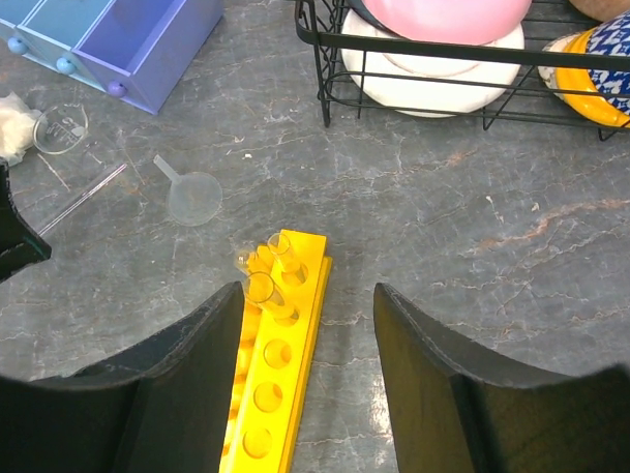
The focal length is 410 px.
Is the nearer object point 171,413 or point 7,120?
point 171,413

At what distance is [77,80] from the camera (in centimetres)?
50.4

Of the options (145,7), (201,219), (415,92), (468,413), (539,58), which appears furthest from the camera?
(145,7)

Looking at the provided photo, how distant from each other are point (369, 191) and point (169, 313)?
0.246 m

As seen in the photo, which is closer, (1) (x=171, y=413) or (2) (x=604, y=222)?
(1) (x=171, y=413)

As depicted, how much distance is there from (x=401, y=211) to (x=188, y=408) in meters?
0.371

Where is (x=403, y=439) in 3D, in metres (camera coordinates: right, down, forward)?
(0.023, 0.052, 0.103)

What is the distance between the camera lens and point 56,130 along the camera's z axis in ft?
1.583

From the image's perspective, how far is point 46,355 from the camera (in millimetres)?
409

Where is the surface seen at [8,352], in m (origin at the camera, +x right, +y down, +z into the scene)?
(-0.317, 0.120, 0.412)

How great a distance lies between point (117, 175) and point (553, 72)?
492 mm

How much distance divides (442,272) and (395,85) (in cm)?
19.5

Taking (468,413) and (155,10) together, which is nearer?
(468,413)

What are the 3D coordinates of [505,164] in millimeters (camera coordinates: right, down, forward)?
(207, -79, 438)

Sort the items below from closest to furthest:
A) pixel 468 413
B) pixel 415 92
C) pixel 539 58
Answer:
pixel 468 413 < pixel 539 58 < pixel 415 92

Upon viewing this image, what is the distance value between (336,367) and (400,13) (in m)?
0.363

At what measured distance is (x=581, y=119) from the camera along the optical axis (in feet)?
1.456

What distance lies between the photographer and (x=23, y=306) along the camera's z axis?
42.5 centimetres

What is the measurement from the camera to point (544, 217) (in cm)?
41.9

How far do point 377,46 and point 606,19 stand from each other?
1.061 ft

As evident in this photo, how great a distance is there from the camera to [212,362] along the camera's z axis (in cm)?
10.4

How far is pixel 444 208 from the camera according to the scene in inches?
16.85

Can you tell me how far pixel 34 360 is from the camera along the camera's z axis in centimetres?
40.8
